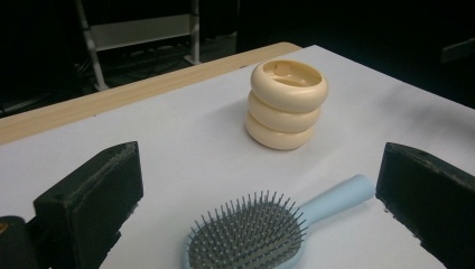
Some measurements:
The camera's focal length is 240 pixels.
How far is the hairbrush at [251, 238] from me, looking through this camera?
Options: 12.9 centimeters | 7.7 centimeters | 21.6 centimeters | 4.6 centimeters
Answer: 21.6 centimeters
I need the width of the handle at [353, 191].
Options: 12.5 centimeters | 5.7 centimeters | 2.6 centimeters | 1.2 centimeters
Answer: 2.6 centimeters
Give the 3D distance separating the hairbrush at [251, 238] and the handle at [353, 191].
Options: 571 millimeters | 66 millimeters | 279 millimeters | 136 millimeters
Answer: 136 millimeters
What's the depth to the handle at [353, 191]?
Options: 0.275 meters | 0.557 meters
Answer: 0.275 meters
